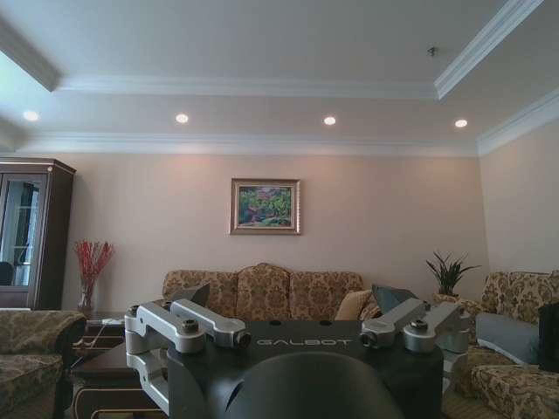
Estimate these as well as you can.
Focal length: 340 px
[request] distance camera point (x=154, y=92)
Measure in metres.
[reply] 2.97 m.
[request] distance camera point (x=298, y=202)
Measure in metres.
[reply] 3.86 m.
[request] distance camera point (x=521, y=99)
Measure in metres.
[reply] 3.11 m.
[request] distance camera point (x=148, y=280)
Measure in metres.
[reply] 3.68 m.
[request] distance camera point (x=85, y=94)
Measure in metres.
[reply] 3.05 m.
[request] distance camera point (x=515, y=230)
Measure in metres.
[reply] 3.47 m.
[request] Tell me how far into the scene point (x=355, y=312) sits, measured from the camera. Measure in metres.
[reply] 2.95 m.
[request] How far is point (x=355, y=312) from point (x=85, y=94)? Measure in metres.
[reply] 3.09 m.
